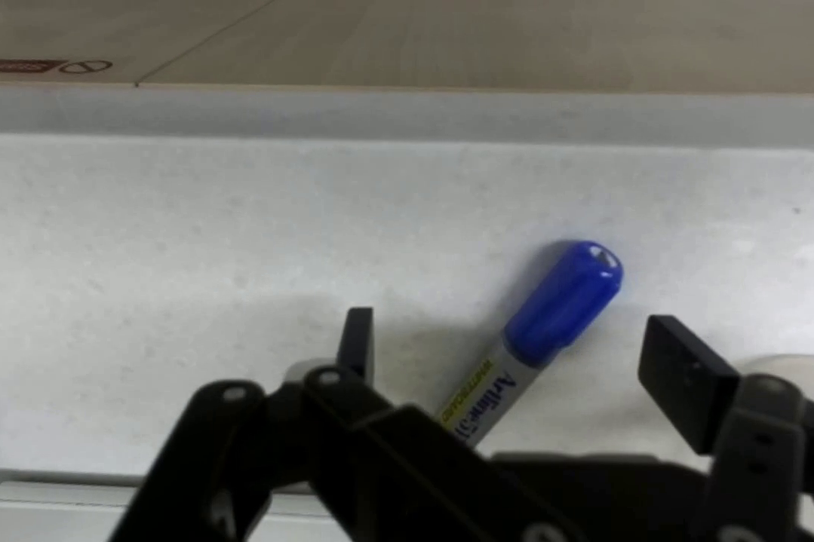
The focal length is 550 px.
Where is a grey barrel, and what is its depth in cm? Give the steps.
Pixel: (486, 398)
Endpoints: (469, 376), (507, 410)
Span in pixels = √((507 − 469)² + (410 − 376)²) = 51 px
Real span ≈ 1.6 cm
Distance from the camera = focal length × real span ÷ span in pixels = 550 × 1.6 ÷ 51 = 17.3 cm
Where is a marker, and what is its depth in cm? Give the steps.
Pixel: (532, 339)
Endpoints: (507, 322), (553, 359)
Span in pixels = √((553 − 507)² + (359 − 322)²) = 59 px
Real span ≈ 1.7 cm
Distance from the camera = focal length × real span ÷ span in pixels = 550 × 1.7 ÷ 59 = 15.8 cm
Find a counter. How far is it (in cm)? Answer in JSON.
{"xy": [149, 249], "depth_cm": 17.3}
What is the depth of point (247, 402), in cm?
10.7
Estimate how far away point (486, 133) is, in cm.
15.2
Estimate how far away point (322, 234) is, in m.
0.166
